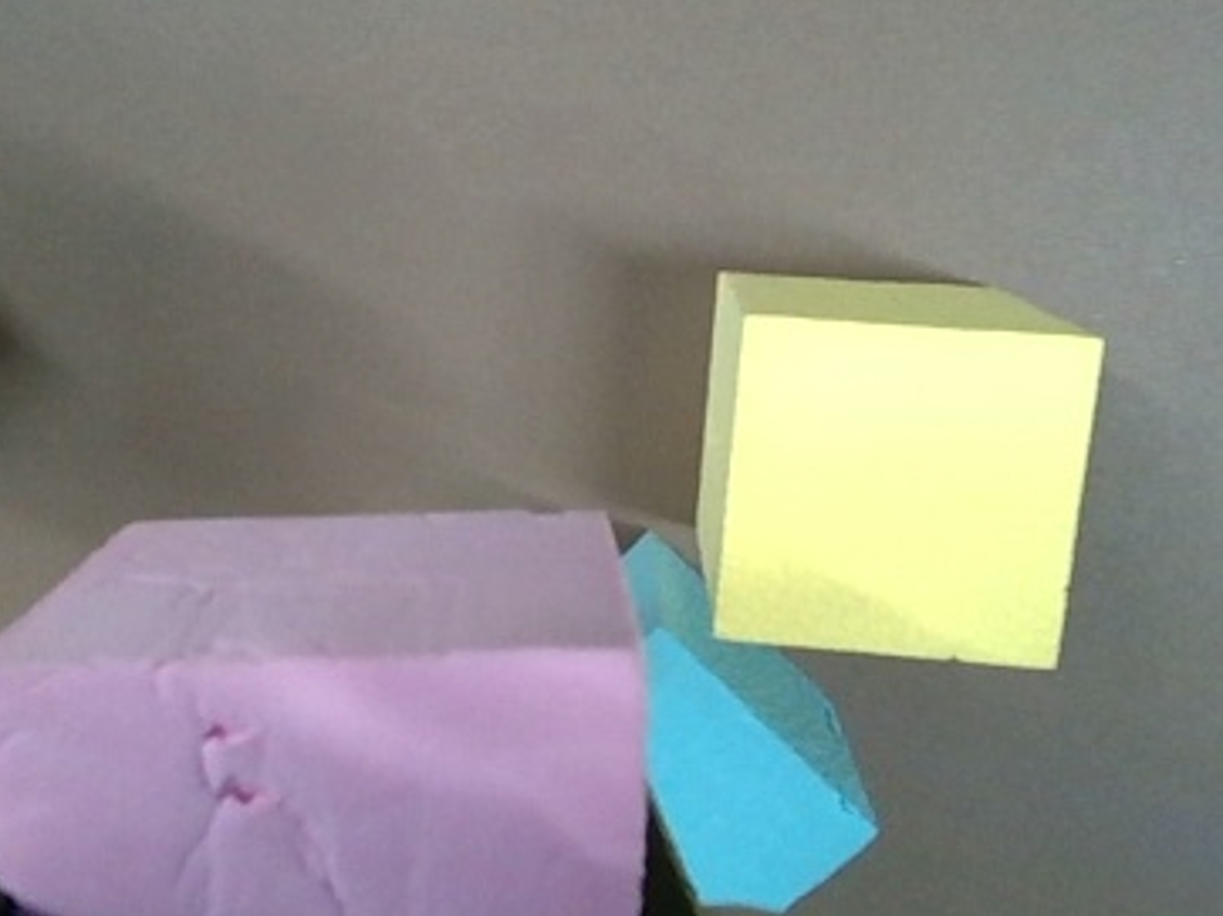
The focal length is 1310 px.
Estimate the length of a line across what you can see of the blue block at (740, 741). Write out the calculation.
Real span ≈ 7.8 cm
Edges: (667, 546), (798, 897)
Apparent span = √((798 − 667)² + (897 − 546)²) = 375 px
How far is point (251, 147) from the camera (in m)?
0.298
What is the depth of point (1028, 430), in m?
0.223
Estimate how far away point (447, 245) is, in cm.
29.6
